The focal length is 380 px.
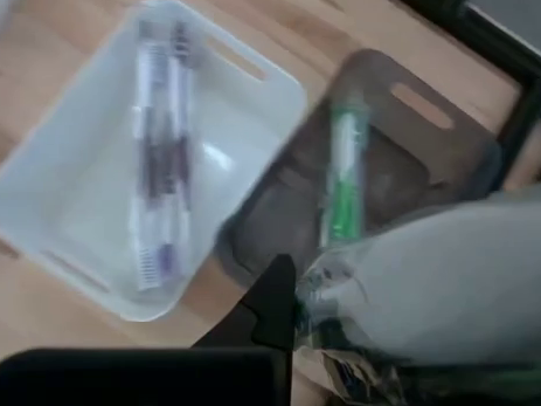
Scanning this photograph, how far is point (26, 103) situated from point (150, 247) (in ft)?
0.606

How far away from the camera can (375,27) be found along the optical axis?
1.234 feet

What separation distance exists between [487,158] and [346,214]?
11.8 centimetres

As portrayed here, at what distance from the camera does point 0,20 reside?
12.98 inches

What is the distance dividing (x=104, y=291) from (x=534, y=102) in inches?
16.19

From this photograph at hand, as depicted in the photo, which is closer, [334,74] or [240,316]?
[240,316]

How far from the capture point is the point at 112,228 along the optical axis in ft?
1.037

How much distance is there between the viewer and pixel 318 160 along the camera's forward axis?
347 millimetres

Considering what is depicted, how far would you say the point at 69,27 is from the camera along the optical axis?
341 mm

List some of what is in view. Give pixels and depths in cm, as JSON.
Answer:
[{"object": "white tray", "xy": [73, 170], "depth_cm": 30.8}, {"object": "dark smoky tray", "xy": [410, 148], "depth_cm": 34.7}, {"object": "wrapped green toothbrush", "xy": [342, 170], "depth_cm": 32.4}]

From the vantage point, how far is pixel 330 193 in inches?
13.03

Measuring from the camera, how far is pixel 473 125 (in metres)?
0.288

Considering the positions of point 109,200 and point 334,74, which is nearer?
point 109,200

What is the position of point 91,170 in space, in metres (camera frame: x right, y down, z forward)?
(-0.151, -0.028, 0.320)

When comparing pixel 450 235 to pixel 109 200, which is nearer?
pixel 450 235

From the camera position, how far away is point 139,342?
30.7 cm

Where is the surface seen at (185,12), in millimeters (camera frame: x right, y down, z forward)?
(-60, -133, 265)

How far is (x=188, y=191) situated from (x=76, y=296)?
0.136 metres
